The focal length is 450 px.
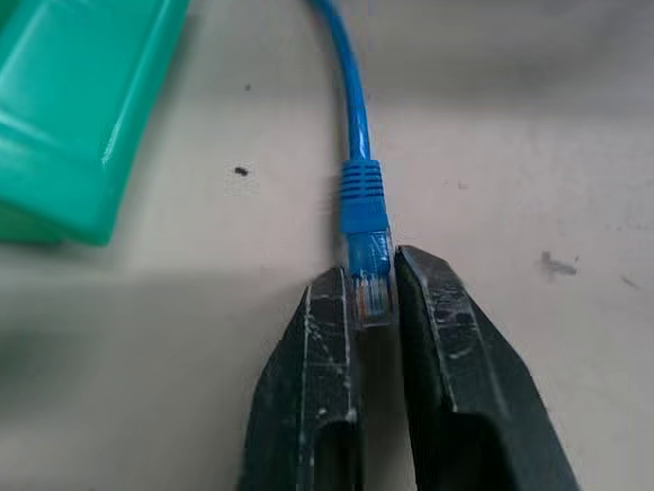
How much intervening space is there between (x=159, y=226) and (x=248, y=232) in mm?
23

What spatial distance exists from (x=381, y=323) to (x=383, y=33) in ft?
0.309

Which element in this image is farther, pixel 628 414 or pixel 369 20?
pixel 369 20

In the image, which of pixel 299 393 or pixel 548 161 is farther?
pixel 548 161

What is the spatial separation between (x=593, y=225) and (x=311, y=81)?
0.288ft

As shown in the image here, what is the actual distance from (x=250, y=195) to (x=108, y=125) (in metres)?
0.036

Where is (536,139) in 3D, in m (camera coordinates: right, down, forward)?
(0.059, -0.030, 0.124)

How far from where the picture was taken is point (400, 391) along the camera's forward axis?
8.9 cm

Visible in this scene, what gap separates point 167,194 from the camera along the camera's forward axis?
0.117m

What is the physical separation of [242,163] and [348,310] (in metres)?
0.062

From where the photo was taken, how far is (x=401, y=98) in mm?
127

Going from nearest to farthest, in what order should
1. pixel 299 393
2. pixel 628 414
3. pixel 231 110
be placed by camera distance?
pixel 299 393 < pixel 628 414 < pixel 231 110

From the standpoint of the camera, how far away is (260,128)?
125mm

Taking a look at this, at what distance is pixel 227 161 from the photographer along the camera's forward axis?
121mm

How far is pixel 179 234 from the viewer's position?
0.365 ft

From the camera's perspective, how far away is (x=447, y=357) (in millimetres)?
64

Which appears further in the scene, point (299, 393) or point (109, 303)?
point (109, 303)

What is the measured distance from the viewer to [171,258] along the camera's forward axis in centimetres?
10.8

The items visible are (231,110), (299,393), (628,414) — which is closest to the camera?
(299,393)

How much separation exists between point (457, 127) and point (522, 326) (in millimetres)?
57

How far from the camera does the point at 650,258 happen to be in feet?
0.356

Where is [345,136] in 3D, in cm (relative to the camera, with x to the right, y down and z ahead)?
(0.5, -3.0, 12.4)

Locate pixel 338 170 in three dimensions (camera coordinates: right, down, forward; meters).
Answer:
(0.003, -0.020, 0.119)
